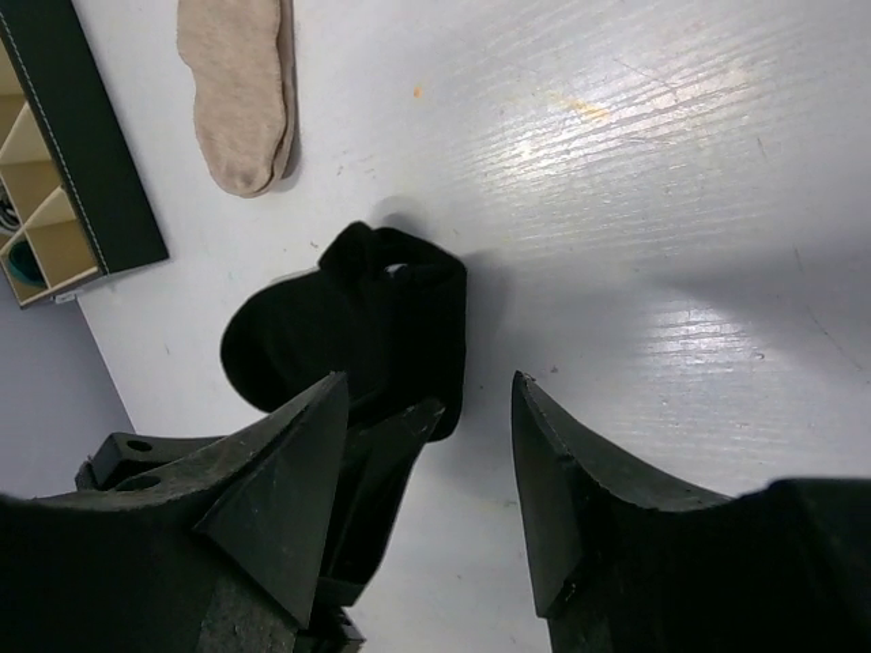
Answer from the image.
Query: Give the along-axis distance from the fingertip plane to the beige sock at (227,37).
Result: about 18.5 cm
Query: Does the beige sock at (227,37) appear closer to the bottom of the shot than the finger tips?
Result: no
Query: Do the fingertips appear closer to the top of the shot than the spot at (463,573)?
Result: yes
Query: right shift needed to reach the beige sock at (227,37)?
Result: no
